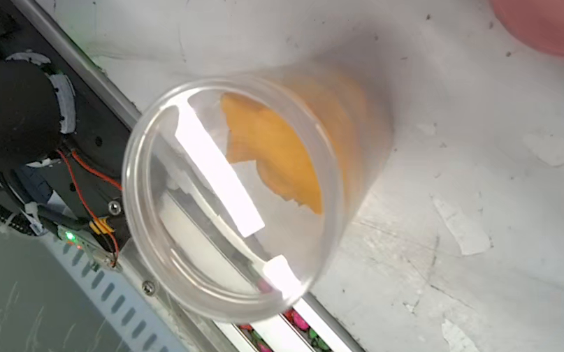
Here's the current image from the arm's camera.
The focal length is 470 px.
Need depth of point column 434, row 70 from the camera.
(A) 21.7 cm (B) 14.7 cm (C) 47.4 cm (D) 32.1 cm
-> A
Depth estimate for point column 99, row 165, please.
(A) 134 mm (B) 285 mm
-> B
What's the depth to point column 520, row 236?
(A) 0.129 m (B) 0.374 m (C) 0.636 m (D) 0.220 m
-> D
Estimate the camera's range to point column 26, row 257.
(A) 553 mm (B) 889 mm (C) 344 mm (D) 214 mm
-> C
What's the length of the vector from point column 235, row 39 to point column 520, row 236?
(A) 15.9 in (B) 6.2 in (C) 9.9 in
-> B
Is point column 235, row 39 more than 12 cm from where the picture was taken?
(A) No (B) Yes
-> B
